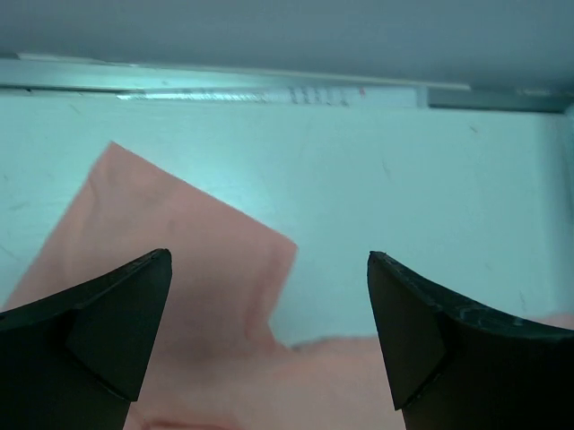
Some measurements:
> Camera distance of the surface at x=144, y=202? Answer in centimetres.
28 centimetres, roughly.
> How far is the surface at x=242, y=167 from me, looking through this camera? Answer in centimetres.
Somewhere near 31 centimetres.
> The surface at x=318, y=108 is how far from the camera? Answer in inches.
It's roughly 13 inches from the lens.
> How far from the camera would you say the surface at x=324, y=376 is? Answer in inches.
I'd estimate 13 inches.
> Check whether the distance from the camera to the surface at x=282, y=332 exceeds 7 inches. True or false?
true
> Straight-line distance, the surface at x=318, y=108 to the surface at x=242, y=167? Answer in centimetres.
About 10 centimetres.
